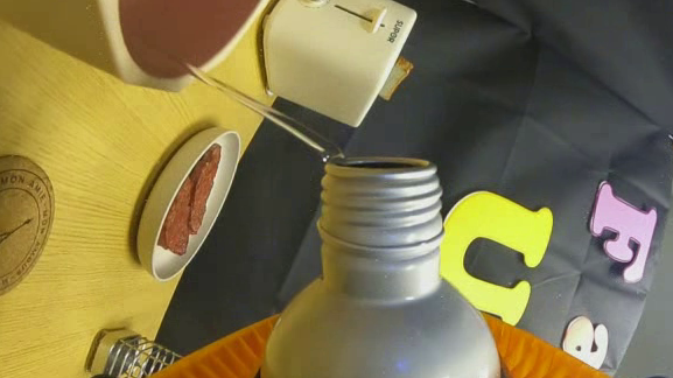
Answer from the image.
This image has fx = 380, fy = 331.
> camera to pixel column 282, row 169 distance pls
0.706 m
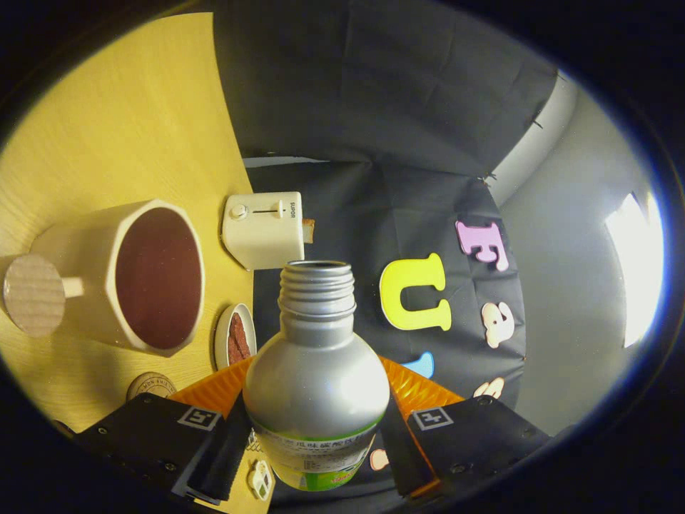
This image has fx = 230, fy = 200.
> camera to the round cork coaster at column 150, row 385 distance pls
0.121 m
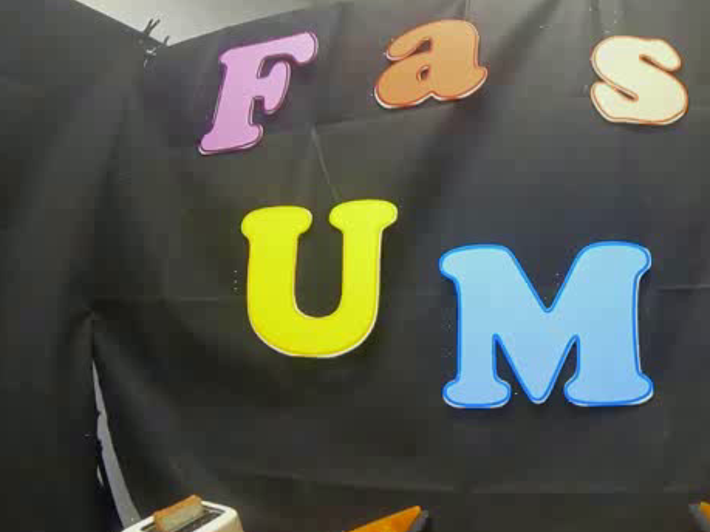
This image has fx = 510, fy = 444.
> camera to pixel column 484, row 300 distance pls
0.762 m
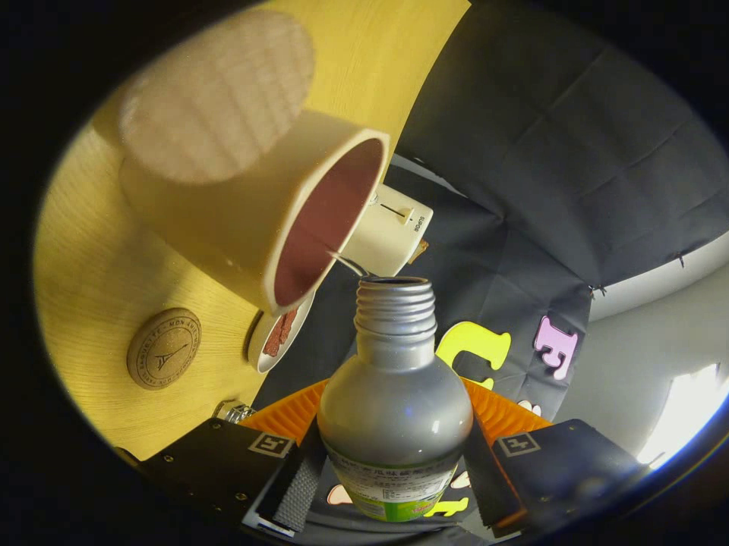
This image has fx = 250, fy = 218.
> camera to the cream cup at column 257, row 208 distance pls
0.047 m
